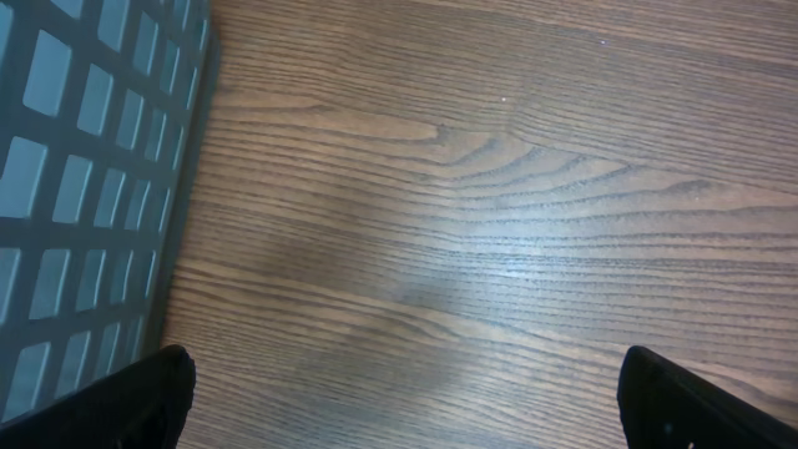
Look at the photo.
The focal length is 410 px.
lateral correction for the grey lattice basket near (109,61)	Left.
fingertip advance needed to reach the grey lattice basket	104 millimeters.
Image up/down needed from the gripper's centerline for the grey lattice basket	Up.
